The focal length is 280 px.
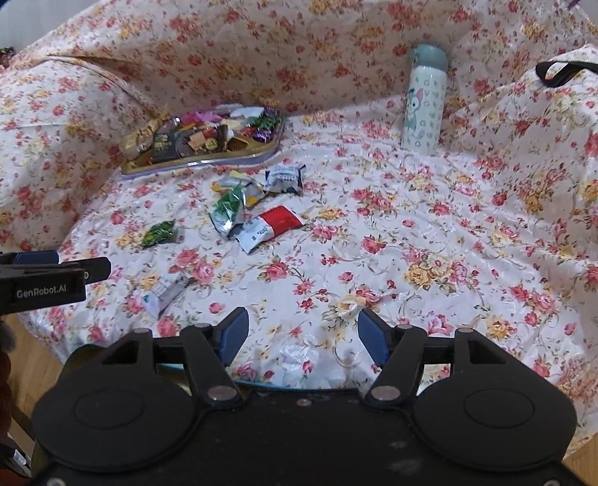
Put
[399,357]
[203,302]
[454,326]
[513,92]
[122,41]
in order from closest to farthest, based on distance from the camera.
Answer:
1. [399,357]
2. [454,326]
3. [203,302]
4. [513,92]
5. [122,41]

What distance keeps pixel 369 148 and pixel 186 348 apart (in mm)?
413

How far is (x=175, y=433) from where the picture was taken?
0.131 ft

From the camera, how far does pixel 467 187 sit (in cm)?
35.4

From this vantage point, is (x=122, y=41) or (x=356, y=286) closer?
(x=356, y=286)

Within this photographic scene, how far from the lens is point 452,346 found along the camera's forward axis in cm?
7.7

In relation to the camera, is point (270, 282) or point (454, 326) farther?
point (270, 282)

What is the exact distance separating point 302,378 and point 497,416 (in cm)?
18.0

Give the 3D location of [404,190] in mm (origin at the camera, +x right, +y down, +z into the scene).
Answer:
(133, -73, 356)

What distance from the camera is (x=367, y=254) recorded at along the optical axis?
28.7 cm

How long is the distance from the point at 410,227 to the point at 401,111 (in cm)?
28.7

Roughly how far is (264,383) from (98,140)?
527 millimetres

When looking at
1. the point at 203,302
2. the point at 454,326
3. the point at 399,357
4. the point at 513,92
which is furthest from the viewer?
the point at 513,92

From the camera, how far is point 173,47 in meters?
0.378

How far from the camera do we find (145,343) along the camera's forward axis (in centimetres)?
7.2

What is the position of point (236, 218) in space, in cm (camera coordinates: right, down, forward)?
(-7.7, -2.9, 30.6)

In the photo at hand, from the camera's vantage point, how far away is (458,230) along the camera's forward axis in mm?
289

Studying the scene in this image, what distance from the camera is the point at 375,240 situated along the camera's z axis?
0.299 meters

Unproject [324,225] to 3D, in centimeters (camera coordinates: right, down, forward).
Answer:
(2.2, -2.2, 32.1)

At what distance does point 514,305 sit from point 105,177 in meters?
0.710

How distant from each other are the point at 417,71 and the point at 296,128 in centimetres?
25.6

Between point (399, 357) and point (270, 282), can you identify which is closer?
point (399, 357)

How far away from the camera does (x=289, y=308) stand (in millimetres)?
252
